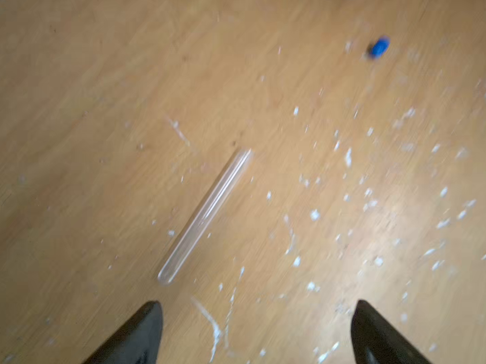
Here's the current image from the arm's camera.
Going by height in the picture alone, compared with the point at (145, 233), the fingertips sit lower.
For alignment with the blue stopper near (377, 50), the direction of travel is right.
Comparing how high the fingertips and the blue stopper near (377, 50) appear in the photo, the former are lower.
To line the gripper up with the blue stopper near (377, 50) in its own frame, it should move 0.16 meters right and 0.10 meters up.
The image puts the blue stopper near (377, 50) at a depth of 0.29 meters.
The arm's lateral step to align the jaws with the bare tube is 0.04 meters left.
